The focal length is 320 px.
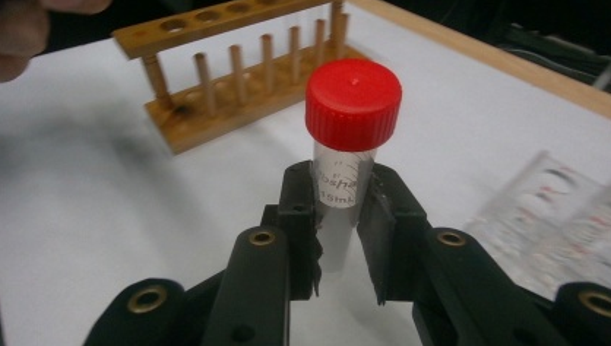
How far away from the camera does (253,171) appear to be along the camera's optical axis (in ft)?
0.870

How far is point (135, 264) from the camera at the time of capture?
208 millimetres

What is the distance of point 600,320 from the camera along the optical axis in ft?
0.172

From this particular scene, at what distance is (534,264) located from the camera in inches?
5.50

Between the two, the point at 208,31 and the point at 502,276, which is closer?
the point at 502,276

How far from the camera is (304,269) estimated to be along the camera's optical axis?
77 millimetres

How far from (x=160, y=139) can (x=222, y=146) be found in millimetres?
60

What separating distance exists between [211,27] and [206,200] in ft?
0.466

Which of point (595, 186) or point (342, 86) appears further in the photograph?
point (595, 186)

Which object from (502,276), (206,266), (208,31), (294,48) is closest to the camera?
(502,276)

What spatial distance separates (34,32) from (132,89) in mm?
213

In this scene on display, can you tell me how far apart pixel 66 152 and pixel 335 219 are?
28.6cm

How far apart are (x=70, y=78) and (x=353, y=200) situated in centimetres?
40.3

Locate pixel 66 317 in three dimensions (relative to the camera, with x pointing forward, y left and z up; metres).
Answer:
(0.185, 0.140, -0.085)

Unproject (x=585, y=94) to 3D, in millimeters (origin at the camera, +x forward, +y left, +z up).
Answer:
(386, -343, 97)

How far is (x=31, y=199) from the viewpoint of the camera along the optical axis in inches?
9.51

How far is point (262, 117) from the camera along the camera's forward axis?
0.311m

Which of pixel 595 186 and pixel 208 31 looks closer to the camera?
pixel 595 186

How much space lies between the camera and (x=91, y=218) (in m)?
0.231

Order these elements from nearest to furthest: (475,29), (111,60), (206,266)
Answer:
(206,266), (111,60), (475,29)

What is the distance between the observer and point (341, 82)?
64mm

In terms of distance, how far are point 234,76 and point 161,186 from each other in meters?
0.111

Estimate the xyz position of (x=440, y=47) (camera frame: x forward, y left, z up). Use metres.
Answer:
(0.417, -0.179, 0.166)
